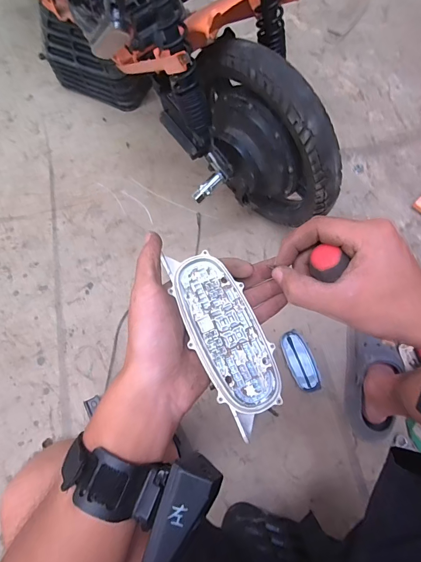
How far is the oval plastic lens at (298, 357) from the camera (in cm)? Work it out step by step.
Edge pixels: (287, 332), (314, 391)
Physical span ≈ 13.9 cm
Span in the image = √((314 − 287)² + (391 − 332)²) = 65 px
Focal length ≈ 350 px
Distance = focal length × physical span ÷ span in the image = 350 × 13.9 ÷ 65 = 74.8 cm
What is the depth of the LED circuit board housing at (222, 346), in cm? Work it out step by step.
Edge pixels: (161, 254), (251, 431)
Physical span ≈ 15.4 cm
Span in the image = √((251 − 161)² + (431 − 254)²) = 199 px
Distance = focal length × physical span ÷ span in the image = 350 × 15.4 ÷ 199 = 27.1 cm
